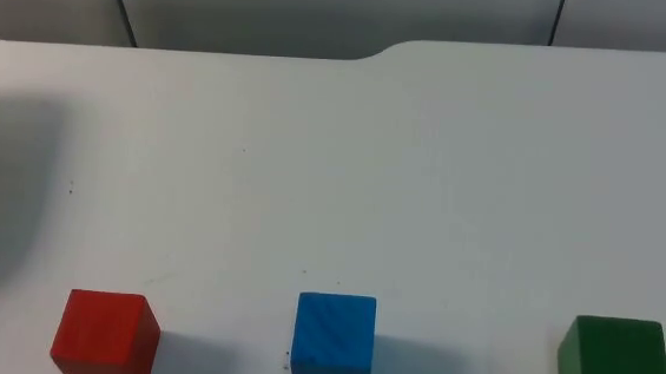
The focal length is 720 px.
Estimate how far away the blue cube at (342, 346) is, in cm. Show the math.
True size ≈ 4.7 cm
Edge pixels: (294, 342), (373, 349)
Apparent size = sqrt((373 - 294)^2 + (349 - 342)^2) = 79 px
Distance from the camera = focal length * true size / apparent size = 720 * 4.7 / 79 = 42.8 cm
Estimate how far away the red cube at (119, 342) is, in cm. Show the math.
True size ≈ 6.5 cm
Edge pixels: (56, 336), (155, 346)
Apparent size = sqrt((155 - 56)^2 + (346 - 336)^2) = 100 px
Distance from the camera = focal length * true size / apparent size = 720 * 6.5 / 100 = 46.8 cm
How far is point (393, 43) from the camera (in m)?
0.687
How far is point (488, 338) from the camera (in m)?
0.483
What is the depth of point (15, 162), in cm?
60.2
